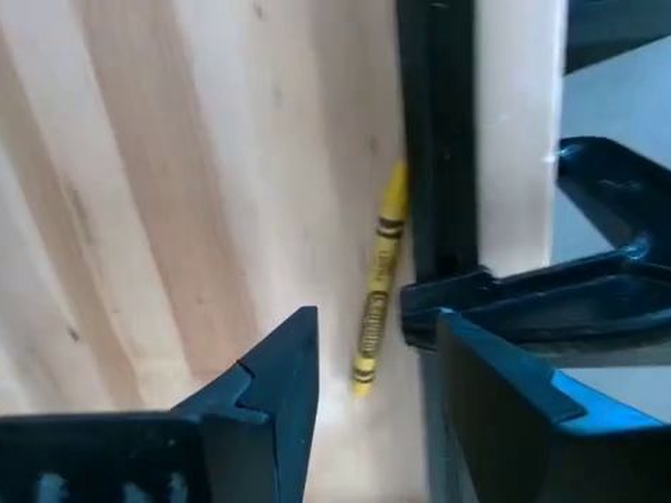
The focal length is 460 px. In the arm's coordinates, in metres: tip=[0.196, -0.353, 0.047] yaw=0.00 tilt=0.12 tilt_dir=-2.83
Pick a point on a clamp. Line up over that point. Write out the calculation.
Clamp: pixel (647, 266)
Where the gripper would land: (393, 253)
Gap right in the picture ≈ 0.067 m
Gap up in the picture ≈ 0.010 m, ignoring height (the point only appears below the landing spot because of the viewpoint)
Picture right, in the arm's axes = (cos(yaw), sin(yaw)) = (cos(0.00), sin(0.00)) = (1.000, 0.000)
Picture up, in the arm's axes = (-sin(yaw), cos(yaw)) = (0.000, 1.000)
Move = gap right × picture right + gap up × picture up = 0.067 × (1.000, 0.000) + 0.010 × (0.000, 1.000) = (0.067, 0.010) m
Goal = tip + move = (0.196, -0.353) + (0.067, 0.010) = (0.263, -0.343) m
Length of the move = √(0.067² + 0.010²) = 0.068 m
Already lined up (within 0.02 m)? 0.068 ≥ 0.02, so no
